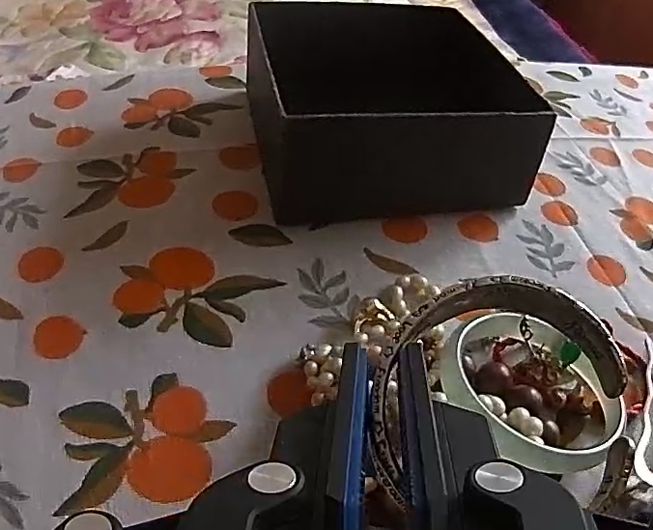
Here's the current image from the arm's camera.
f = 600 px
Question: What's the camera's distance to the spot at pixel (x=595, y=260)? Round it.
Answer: 27 centimetres

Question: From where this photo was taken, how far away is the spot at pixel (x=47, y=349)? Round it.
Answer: 21 centimetres

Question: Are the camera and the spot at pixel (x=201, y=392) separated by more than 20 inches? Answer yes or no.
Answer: no

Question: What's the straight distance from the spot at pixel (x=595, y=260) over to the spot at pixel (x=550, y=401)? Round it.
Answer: 10 centimetres

